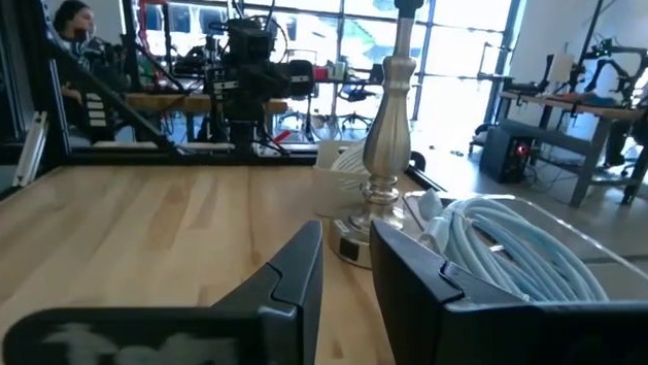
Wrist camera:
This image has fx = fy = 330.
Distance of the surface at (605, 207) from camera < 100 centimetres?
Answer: no
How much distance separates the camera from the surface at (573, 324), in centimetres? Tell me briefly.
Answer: The surface at (573, 324) is at a depth of 3.6 centimetres.
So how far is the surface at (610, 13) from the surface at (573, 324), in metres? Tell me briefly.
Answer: The Euclidean distance from the surface at (610, 13) to the surface at (573, 324) measures 4.547 metres.
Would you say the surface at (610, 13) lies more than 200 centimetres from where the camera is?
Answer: yes
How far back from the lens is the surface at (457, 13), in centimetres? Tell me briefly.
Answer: Seen from the camera, the surface at (457, 13) lies at a depth of 419.9 centimetres.
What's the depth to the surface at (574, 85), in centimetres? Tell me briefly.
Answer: Looking through the camera, the surface at (574, 85) is about 309.0 centimetres away.
